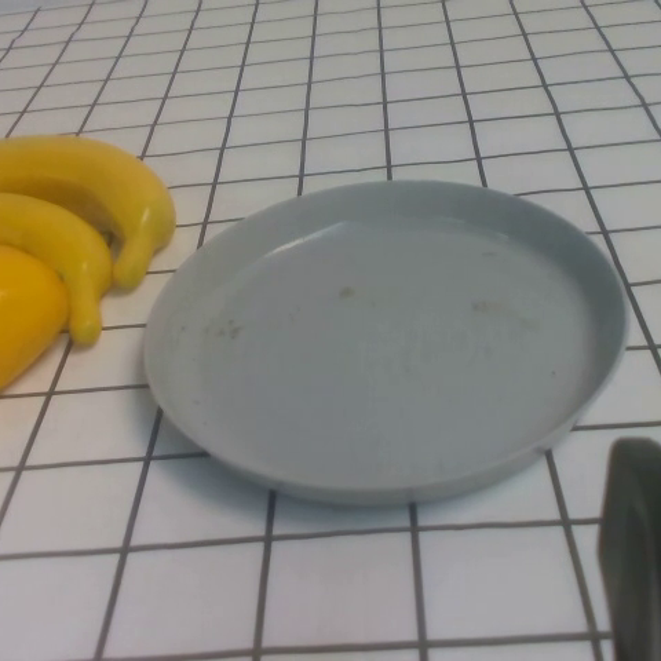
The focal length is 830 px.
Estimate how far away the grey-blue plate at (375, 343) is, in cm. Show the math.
True size ~ 18.8 cm
Edges: (146, 342), (624, 342)
Apparent size = 624 - 146 = 478 px
Depth = focal length * true size / apparent size = 830 * 18.8 / 478 = 32.6 cm
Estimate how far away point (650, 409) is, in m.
0.307
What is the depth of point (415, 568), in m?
0.268
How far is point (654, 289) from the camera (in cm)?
35.7
